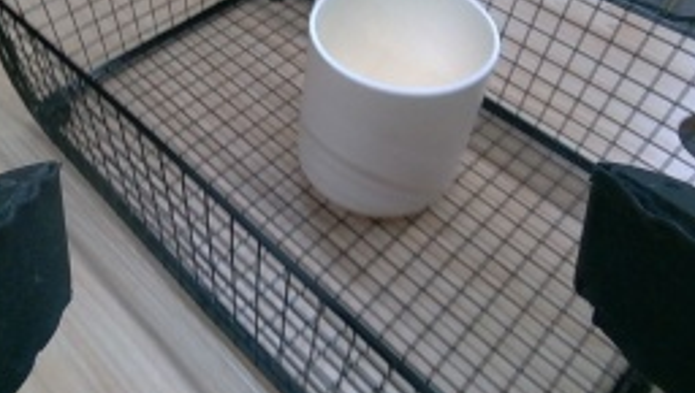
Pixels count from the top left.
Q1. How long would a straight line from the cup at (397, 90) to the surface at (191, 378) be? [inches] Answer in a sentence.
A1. The actual distance between the cup at (397, 90) and the surface at (191, 378) is close to 5.9 inches.

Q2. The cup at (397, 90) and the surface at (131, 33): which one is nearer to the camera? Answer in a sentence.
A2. Between the cup at (397, 90) and the surface at (131, 33), the one that comes first in depth is the cup at (397, 90).

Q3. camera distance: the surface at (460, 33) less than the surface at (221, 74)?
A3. Yes.

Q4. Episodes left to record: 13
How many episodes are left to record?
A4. There are 13 episodes left to record.

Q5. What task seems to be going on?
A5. The gripper seems to be either picking something up or putting it down.

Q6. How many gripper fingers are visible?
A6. Two gripper fingers are visible.

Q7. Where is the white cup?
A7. The white cup is in the black wire basket.

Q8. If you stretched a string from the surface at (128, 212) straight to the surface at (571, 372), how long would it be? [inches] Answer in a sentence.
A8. Measured in 3D, the distance from the surface at (128, 212) to the surface at (571, 372) is 8.5 inches.

